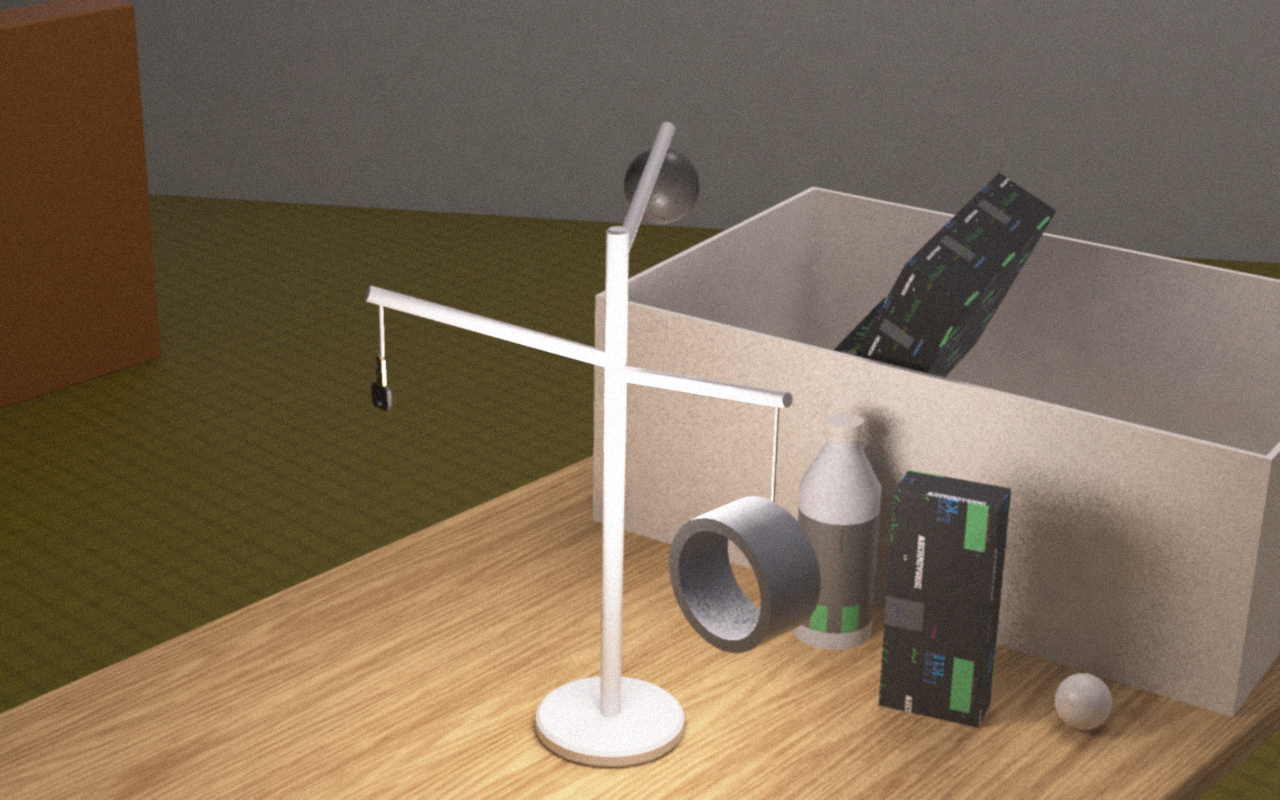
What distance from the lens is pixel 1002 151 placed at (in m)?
4.510

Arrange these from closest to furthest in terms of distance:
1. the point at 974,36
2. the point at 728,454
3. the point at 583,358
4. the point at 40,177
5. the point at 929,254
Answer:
the point at 583,358
the point at 929,254
the point at 728,454
the point at 40,177
the point at 974,36

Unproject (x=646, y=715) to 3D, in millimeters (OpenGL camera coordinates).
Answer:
(5, -239, -1570)

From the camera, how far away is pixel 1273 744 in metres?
2.723

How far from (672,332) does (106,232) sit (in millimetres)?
2183

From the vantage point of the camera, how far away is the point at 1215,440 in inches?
77.62

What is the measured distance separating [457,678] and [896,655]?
34.6 centimetres

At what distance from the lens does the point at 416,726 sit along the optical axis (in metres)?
1.575

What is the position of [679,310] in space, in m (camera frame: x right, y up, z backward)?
(0.037, 0.084, -1.943)

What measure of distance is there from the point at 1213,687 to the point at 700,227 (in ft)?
10.294

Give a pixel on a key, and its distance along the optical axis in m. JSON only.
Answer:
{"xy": [380, 387], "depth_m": 1.421}

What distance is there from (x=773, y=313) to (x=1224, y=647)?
0.664 metres

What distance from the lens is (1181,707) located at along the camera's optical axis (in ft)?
5.321

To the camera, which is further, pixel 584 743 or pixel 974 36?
pixel 974 36

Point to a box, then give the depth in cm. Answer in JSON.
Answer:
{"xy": [943, 596], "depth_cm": 155.8}

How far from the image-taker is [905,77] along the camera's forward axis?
447.7 centimetres

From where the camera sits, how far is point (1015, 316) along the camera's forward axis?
80.53 inches

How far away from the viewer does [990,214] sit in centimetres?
172.5

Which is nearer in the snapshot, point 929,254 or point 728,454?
point 929,254
